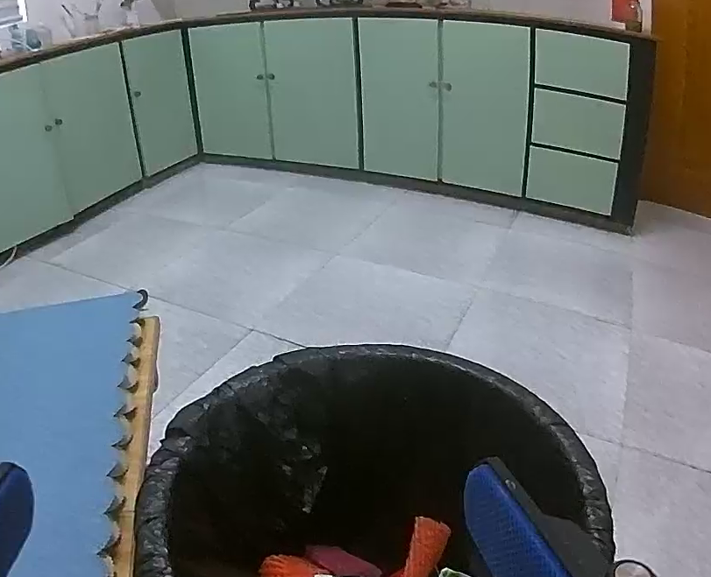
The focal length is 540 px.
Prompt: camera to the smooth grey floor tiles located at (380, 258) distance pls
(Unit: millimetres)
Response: 1792 millimetres

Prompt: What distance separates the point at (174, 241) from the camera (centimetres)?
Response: 192.9 centimetres

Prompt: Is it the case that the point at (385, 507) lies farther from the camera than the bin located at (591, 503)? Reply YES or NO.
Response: YES

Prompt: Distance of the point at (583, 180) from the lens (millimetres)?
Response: 1952 millimetres

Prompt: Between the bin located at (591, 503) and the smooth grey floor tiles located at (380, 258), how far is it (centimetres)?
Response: 147.4 centimetres

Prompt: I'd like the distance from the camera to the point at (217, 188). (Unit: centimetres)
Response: 241.3 centimetres

